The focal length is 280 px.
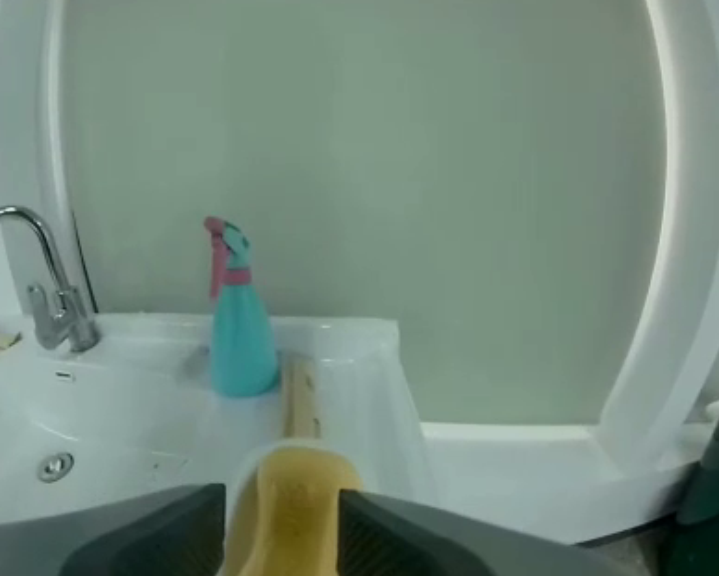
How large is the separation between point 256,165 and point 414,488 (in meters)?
0.553

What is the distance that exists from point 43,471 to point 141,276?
46.4 centimetres

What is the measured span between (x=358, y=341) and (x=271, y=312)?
279 millimetres

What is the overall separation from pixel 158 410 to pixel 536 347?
77.9 cm

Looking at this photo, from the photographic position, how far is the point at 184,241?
0.525 metres

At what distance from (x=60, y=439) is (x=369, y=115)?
2.573 feet

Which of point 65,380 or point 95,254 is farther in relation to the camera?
point 95,254

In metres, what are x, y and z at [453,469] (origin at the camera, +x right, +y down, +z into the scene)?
(0.248, 0.418, 0.591)

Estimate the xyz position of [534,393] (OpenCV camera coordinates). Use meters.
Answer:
(0.472, 0.249, 0.679)

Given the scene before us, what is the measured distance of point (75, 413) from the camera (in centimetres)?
26.1

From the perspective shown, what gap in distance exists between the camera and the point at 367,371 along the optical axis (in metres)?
0.350

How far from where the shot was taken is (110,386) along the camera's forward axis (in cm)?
26.9

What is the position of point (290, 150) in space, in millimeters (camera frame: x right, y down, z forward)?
(-117, -258, 504)

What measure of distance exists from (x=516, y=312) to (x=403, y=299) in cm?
26.0

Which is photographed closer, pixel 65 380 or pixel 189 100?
pixel 65 380

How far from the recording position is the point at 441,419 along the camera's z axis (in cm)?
68.1

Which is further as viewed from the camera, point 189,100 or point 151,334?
point 189,100

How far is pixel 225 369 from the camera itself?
0.274m

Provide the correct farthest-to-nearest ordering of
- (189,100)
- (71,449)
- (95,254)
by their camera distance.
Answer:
(95,254) > (189,100) > (71,449)

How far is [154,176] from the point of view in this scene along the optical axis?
1.590 ft

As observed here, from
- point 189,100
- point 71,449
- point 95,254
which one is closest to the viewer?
point 71,449

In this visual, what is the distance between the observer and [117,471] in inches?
9.32

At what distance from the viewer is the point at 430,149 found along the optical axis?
52.2 cm
